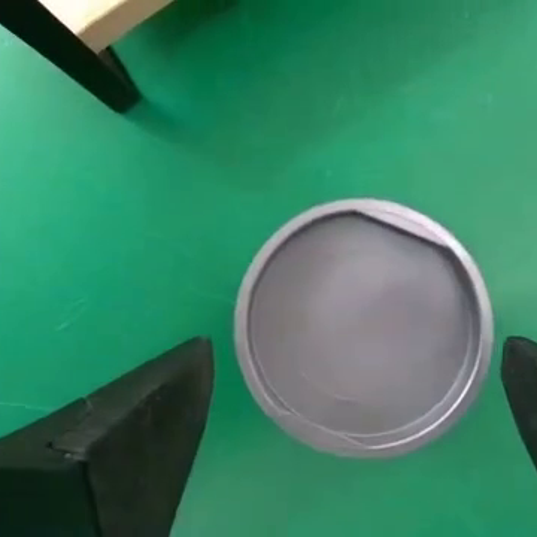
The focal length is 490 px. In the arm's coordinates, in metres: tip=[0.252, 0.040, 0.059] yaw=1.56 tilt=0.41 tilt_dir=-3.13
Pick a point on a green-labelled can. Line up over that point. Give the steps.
Green-labelled can: pixel (366, 324)
Where the gripper would land: (356, 351)
Error right in the picture ≈ 0.003 m
Error up in the picture ≈ 0.007 m
Picture right, in the arm's axes = (cos(yaw), sin(yaw)) = (cos(1.56), sin(1.56)) = (0.011, 1.000)
Picture up, in the arm's axes = (-sin(yaw), cos(yaw)) = (-1.000, 0.011)
Move = error right × picture right + error up × picture up = 0.003 × (0.011, 1.000) + 0.007 × (-1.000, 0.011) = (-0.007, 0.003) m
Goal = tip + move = (0.252, 0.040) + (-0.007, 0.003) = (0.245, 0.043) m
Distance to move = √((-0.007)² + 0.003²) = 0.008 m
Already lined up (within 0.02 m)? 0.008 < 0.02, so yes
